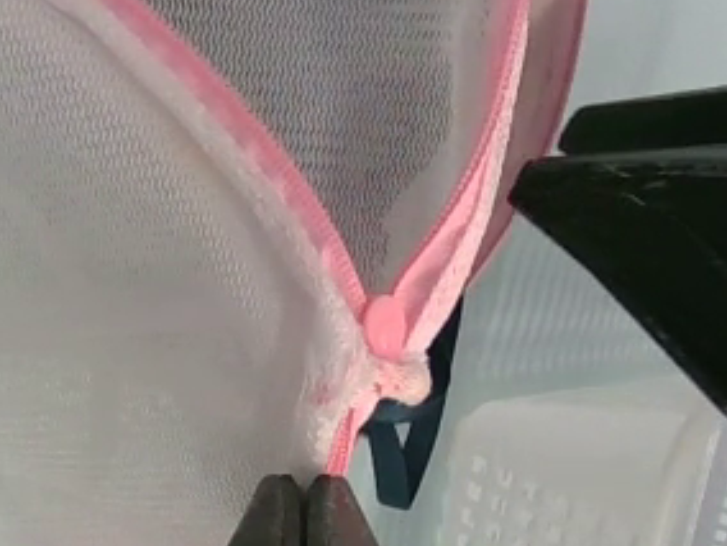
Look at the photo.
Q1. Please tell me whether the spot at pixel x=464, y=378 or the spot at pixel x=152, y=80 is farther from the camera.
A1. spot at pixel x=464, y=378

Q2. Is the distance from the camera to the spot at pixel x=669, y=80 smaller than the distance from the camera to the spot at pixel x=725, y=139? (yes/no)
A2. No

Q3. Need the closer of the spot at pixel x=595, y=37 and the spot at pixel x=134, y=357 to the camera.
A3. spot at pixel x=134, y=357

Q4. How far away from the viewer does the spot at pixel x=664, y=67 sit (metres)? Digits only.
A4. 0.450

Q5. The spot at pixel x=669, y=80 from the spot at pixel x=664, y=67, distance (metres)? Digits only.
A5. 0.009

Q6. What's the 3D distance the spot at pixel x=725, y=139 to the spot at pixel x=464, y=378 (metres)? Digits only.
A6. 0.150

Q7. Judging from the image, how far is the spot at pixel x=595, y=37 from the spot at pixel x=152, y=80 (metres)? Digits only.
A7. 0.283

